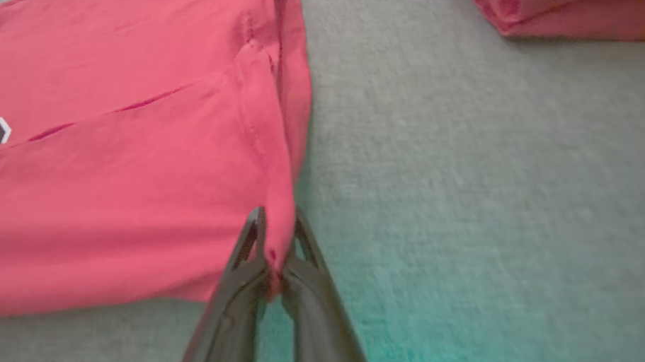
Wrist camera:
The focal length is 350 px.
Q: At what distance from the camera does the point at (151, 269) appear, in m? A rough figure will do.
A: approximately 0.10 m
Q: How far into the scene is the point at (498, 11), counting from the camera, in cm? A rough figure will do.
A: approximately 17 cm
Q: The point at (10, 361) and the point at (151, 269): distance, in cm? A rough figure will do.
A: approximately 6 cm
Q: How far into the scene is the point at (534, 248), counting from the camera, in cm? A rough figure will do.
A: approximately 12 cm
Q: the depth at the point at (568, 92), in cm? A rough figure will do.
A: approximately 15 cm
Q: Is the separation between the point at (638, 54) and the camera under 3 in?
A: no
